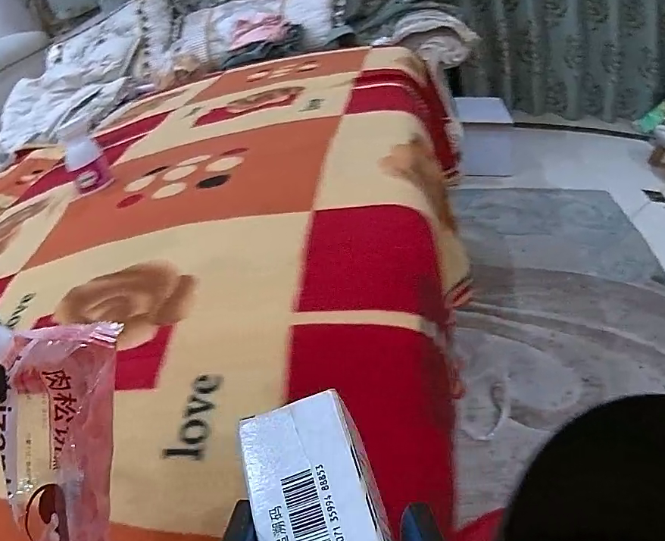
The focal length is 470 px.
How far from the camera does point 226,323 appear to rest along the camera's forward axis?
0.948 feet

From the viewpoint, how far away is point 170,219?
0.429 metres

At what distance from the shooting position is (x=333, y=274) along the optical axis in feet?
1.014

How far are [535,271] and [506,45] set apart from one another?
1260 millimetres

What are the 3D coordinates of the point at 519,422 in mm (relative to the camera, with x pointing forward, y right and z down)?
(726, 325, 245)

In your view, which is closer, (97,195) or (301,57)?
(97,195)

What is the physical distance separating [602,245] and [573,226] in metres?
0.101

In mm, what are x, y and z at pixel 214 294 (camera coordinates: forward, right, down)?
(316, -81, 15)

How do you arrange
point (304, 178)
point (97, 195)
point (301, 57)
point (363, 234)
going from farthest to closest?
point (301, 57), point (97, 195), point (304, 178), point (363, 234)

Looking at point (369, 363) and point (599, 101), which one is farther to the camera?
point (599, 101)

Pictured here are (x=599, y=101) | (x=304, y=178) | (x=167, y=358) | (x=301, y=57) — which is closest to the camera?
(x=167, y=358)

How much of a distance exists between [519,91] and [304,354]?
6.662 feet

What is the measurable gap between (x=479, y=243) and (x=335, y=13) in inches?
38.38

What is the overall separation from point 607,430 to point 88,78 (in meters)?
2.007

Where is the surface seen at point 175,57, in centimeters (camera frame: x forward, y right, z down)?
(147.7, -53.0, -78.9)

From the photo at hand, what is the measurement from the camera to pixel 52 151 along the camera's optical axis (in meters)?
1.160

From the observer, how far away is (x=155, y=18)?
168.0cm

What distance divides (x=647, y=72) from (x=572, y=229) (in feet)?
4.245

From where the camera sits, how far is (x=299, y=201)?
0.402 m

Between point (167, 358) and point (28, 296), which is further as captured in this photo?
point (28, 296)

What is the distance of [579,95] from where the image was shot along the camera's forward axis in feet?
5.996

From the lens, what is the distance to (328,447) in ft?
0.340

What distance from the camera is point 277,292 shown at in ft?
0.998
